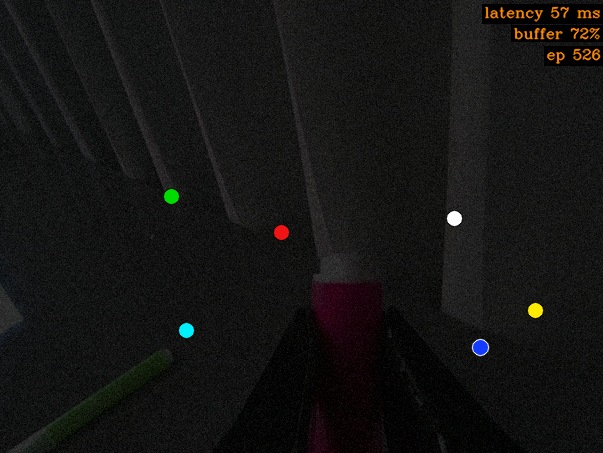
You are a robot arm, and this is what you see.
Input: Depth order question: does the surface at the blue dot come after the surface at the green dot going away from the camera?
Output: no
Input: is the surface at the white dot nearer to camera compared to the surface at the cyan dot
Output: yes
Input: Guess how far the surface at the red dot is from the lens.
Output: around 517 millimeters
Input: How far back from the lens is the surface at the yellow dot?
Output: around 329 millimeters
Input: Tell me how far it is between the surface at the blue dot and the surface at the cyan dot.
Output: around 248 millimeters
